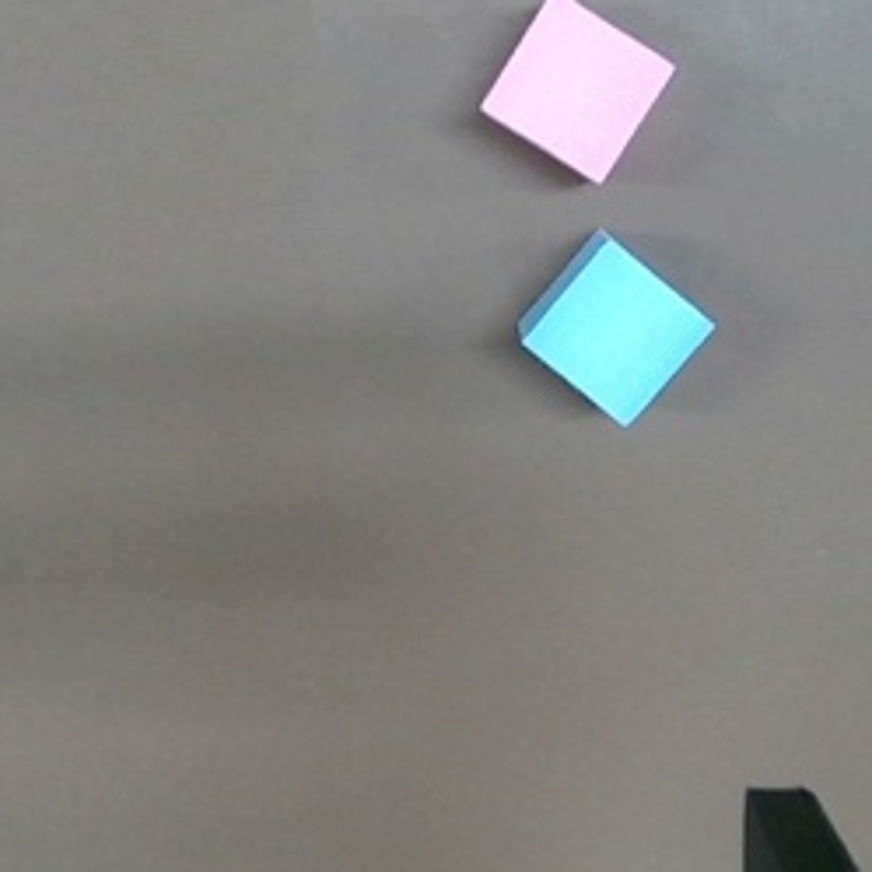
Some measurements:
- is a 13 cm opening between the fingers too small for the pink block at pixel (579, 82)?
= No
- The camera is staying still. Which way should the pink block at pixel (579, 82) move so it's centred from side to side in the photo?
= left
